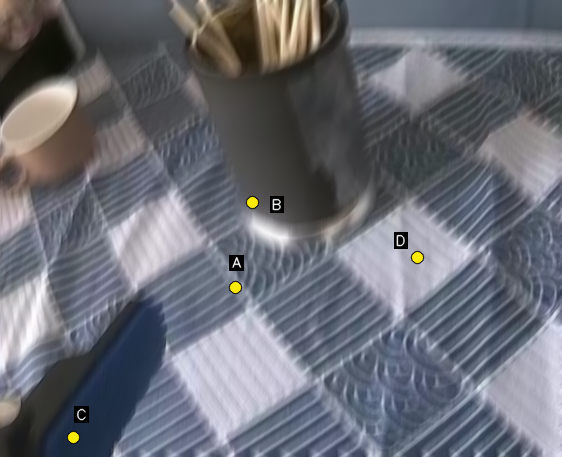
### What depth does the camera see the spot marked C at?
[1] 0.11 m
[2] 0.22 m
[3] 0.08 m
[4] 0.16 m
3

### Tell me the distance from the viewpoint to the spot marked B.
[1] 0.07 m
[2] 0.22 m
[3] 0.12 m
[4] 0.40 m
4

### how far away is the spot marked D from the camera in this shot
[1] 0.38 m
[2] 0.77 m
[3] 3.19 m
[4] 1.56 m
1

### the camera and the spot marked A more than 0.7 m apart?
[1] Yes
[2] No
2

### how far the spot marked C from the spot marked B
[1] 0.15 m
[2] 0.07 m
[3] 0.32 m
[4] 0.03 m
3

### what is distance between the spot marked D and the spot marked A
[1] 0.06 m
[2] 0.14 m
2

